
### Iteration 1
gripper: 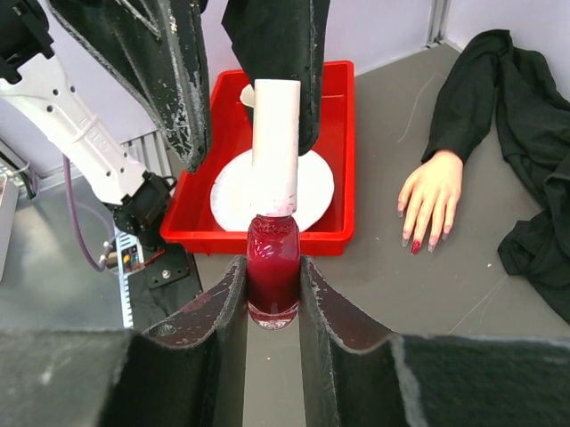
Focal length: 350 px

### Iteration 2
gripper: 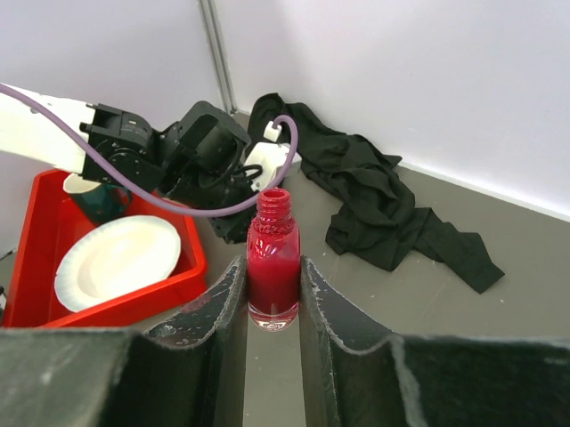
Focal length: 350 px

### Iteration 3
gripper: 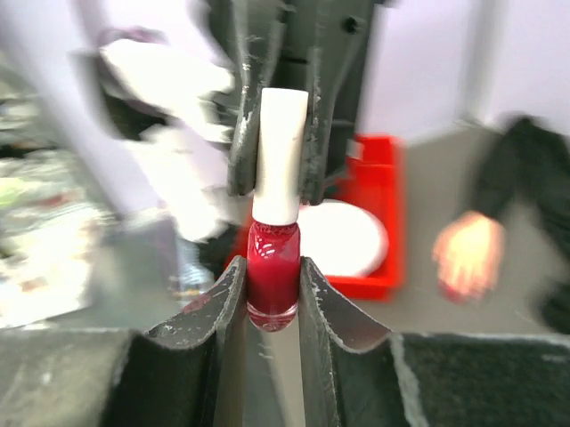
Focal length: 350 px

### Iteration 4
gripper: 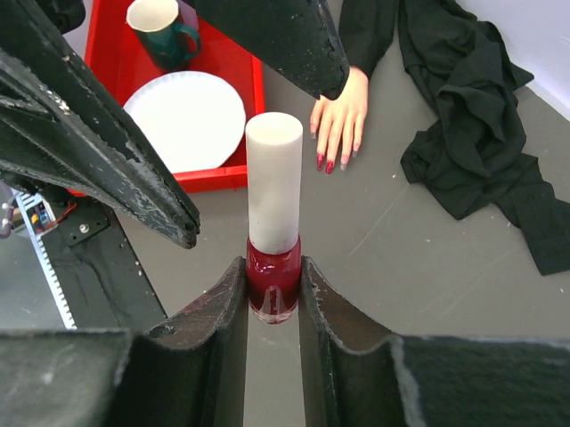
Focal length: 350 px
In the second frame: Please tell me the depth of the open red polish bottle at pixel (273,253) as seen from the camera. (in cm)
12.2
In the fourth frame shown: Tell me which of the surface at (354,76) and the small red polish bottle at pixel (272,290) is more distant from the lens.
surface at (354,76)
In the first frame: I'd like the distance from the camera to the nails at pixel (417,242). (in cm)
52.3
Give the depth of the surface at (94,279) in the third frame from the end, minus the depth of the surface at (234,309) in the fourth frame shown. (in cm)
49.4
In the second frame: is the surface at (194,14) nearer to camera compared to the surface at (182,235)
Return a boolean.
false
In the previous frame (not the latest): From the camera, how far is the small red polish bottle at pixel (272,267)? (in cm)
11.9
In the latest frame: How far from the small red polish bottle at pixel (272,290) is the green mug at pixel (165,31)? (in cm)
57.2
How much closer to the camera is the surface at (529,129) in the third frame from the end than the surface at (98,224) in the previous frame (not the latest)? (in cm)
29.6
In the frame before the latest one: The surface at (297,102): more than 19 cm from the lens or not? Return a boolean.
false
